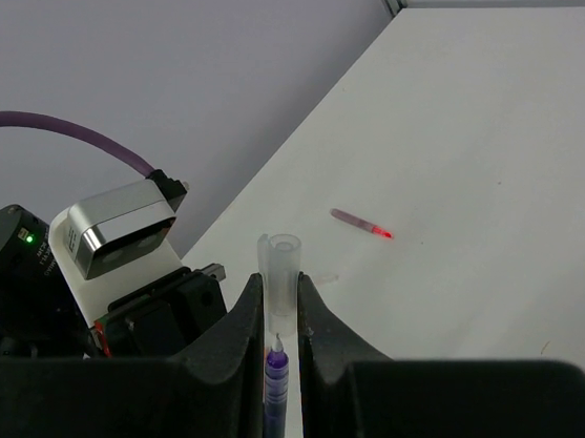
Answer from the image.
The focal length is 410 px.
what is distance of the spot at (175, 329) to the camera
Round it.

It's 0.20 meters away.

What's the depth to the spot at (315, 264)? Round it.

Around 0.54 meters.

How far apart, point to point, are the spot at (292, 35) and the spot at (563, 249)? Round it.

Straight line: 0.56 meters.

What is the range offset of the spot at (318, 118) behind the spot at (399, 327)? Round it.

Just about 0.29 meters.

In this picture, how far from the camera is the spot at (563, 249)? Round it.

Around 0.38 meters.

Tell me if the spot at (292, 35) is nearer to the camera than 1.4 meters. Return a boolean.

true

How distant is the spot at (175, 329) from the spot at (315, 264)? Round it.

My estimate is 0.35 meters.

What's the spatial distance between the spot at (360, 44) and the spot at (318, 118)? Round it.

0.21 meters or so.

